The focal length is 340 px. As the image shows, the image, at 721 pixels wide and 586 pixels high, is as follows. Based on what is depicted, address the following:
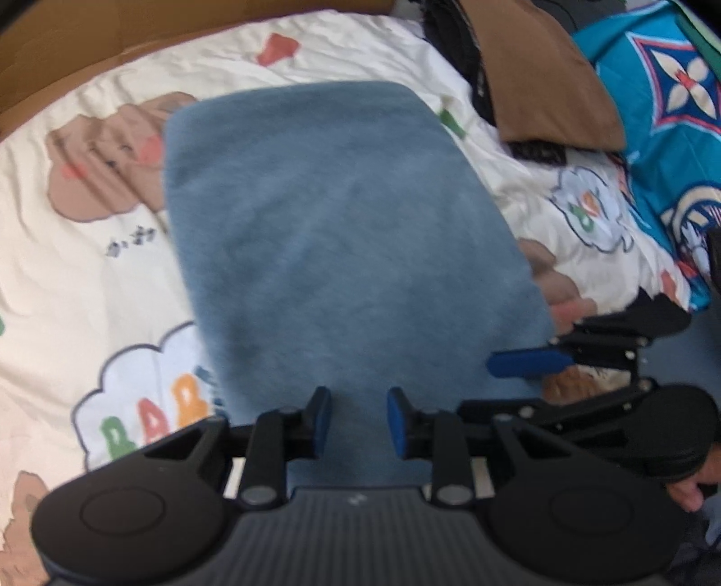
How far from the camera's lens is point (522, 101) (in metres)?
0.280

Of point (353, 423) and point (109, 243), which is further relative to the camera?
point (109, 243)

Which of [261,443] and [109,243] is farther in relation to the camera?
[109,243]

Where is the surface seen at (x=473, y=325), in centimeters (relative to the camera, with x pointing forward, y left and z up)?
(21.5, -7.6, -0.5)

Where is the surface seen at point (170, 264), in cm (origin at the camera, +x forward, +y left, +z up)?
(22.0, 14.3, 4.0)

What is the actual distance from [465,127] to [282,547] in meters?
0.398

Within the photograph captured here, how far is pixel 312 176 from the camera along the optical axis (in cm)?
20.6

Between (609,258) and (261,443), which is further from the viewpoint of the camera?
(609,258)

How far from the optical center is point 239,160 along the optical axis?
192 millimetres

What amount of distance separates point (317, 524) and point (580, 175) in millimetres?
484

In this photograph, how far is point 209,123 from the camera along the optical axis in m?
0.184

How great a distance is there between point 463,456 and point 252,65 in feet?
1.376

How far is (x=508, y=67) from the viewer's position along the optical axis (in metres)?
0.264

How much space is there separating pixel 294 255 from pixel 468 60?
1.068 ft

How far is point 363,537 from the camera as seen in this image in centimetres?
4.6

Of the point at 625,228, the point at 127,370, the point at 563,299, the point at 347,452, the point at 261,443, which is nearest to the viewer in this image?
the point at 261,443

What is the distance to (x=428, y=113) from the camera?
252 millimetres

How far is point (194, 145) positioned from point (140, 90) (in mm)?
227

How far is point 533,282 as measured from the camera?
243mm

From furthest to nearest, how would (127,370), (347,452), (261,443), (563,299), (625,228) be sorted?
(625,228), (563,299), (127,370), (347,452), (261,443)

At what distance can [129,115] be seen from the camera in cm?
24.3

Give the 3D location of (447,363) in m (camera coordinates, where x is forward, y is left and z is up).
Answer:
(0.201, -0.054, -0.028)

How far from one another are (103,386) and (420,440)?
22.6cm
